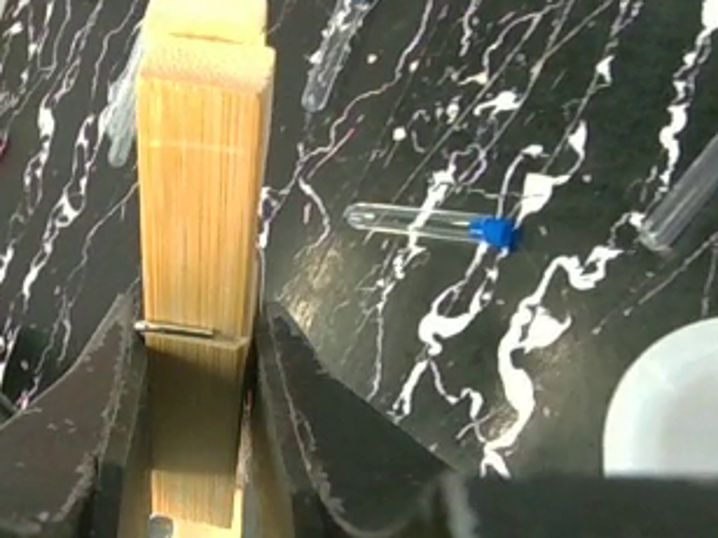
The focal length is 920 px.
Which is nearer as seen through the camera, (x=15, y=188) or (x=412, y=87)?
(x=412, y=87)

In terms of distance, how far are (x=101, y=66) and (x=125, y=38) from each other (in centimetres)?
2.7

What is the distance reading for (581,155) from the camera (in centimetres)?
41.9

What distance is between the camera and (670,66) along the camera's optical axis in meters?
0.406

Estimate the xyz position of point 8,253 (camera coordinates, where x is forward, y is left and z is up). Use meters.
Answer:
(0.619, 0.246, 0.010)

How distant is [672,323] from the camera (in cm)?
38.6

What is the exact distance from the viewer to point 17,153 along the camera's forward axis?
63.8 centimetres

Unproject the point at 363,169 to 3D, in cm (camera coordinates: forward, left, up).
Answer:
(47.7, -0.2, 5.2)

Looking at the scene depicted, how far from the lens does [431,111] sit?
463 millimetres

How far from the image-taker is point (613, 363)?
395mm

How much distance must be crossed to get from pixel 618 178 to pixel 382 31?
0.153m

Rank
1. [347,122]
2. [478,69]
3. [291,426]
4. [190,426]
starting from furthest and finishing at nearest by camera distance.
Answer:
1. [347,122]
2. [478,69]
3. [190,426]
4. [291,426]

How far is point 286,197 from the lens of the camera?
0.499m

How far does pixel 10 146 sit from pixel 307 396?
23.87 inches

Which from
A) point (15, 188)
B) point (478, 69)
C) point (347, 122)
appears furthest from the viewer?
point (15, 188)

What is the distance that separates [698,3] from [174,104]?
369 millimetres

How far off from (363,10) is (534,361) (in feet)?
0.693

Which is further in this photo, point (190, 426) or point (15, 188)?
point (15, 188)

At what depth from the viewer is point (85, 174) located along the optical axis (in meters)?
0.593

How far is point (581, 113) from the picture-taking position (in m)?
0.422

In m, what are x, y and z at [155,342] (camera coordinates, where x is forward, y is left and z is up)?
(0.116, 0.026, -0.009)

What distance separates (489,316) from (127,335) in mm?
321

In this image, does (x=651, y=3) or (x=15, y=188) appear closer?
(x=651, y=3)
